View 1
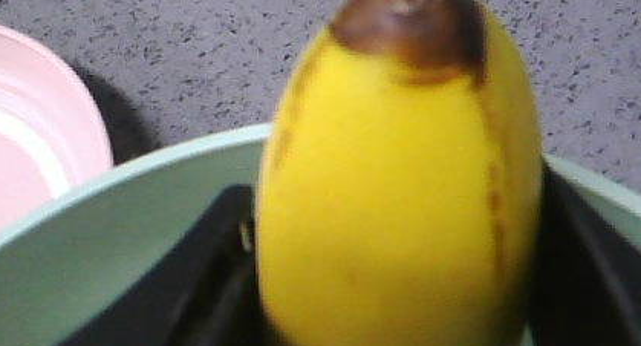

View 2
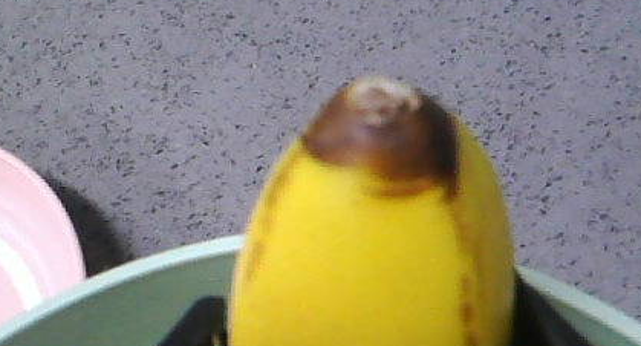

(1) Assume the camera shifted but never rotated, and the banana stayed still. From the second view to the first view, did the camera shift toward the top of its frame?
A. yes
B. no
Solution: B
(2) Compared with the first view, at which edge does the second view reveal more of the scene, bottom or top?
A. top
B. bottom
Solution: A
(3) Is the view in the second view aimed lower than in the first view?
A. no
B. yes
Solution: A
